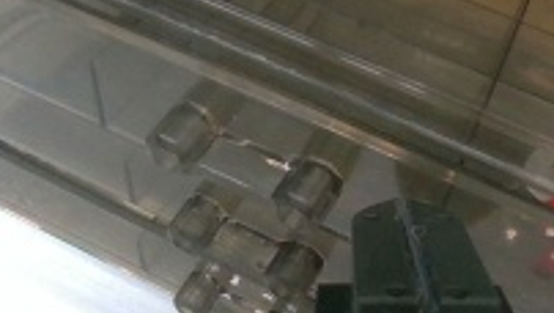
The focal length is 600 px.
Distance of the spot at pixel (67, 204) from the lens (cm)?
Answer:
17.7
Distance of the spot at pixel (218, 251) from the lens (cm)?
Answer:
14.3
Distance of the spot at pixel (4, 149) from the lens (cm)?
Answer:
17.3
